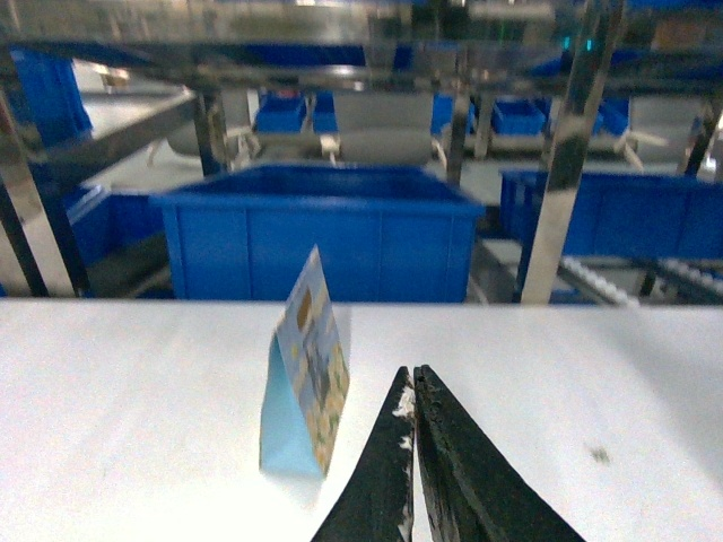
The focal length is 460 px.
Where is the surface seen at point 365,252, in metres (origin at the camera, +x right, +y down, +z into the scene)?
(-0.013, -0.044, 0.654)

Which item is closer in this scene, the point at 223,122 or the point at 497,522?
the point at 497,522

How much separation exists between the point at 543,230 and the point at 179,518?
1.588ft

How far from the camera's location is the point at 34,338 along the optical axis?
0.532 m

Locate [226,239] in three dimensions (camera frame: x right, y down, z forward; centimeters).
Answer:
(-21.2, -6.1, 64.8)

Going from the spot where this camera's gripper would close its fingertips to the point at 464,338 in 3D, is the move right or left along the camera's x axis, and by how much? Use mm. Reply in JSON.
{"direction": "right", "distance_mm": 101}

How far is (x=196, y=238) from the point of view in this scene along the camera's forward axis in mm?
647

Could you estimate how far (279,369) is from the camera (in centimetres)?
31.9

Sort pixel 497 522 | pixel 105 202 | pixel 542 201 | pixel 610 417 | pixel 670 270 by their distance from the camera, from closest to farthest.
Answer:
pixel 497 522 → pixel 610 417 → pixel 542 201 → pixel 670 270 → pixel 105 202

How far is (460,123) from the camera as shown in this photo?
115.5 centimetres

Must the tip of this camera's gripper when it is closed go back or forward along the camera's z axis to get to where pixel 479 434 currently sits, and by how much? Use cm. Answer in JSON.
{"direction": "back", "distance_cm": 2.2}

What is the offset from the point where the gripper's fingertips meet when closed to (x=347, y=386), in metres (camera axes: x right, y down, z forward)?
(-0.037, 0.086, 0.373)

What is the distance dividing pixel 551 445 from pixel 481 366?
0.117 metres

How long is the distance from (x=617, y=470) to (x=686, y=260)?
2.802 feet

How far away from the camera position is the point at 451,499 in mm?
76

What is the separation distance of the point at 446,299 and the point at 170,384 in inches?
15.52

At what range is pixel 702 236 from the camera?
1.020 m

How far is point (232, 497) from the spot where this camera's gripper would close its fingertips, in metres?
0.326

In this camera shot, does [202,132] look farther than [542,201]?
Yes

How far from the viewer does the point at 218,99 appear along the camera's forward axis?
1.138 m

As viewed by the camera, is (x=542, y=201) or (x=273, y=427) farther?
(x=542, y=201)

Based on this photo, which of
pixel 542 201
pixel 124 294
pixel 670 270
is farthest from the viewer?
pixel 670 270

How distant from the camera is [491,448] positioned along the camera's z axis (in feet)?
0.245

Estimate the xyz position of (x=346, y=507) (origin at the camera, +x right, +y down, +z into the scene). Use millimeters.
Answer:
(-4, 31, 63)

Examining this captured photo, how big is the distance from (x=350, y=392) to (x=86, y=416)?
10.08 inches

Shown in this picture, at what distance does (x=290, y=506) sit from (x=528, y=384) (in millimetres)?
274

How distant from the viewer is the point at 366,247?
0.651 m
